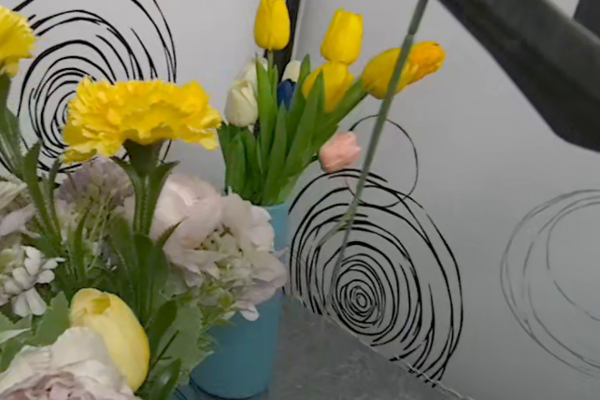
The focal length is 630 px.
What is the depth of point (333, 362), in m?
0.796
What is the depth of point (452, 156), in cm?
76.7
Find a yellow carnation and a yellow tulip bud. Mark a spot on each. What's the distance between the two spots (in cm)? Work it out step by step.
Yellow carnation: at (153, 111), depth ≈ 26.2 cm
Yellow tulip bud: at (97, 309), depth ≈ 25.3 cm
Offset in the image plane ≈ 8.0 cm
Depth offset = 26.2 − 25.3 = 0.9 cm
Distance = √(offset in the image plane² + depth offset²) = √(8.0² + 0.9²) = 8.1 cm
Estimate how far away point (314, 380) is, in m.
0.754
